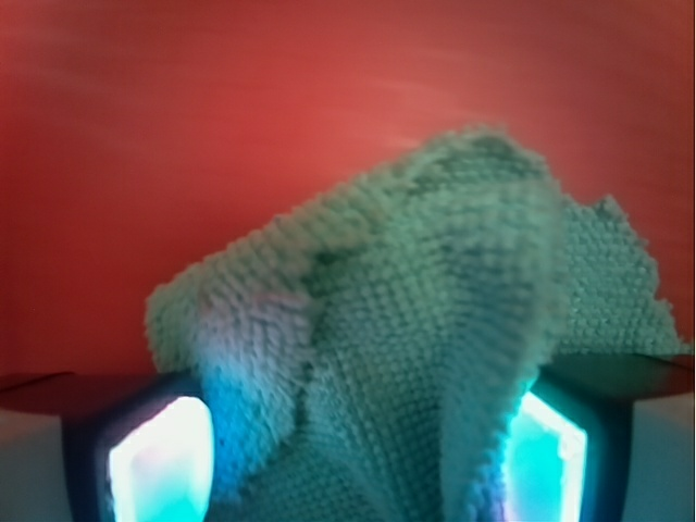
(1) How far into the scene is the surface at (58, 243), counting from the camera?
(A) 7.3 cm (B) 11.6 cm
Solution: (A) 7.3 cm
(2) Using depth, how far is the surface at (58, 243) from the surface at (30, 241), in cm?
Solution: 0.7 cm
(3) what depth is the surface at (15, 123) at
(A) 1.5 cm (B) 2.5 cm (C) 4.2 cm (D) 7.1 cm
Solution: (D) 7.1 cm
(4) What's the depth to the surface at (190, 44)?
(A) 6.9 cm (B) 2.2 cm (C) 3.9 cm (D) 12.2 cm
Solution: (A) 6.9 cm
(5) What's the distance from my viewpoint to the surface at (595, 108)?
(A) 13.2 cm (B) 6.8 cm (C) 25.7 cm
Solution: (B) 6.8 cm
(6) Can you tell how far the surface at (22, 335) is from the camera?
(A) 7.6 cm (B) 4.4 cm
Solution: (A) 7.6 cm
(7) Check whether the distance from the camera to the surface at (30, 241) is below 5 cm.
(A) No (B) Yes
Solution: (A) No
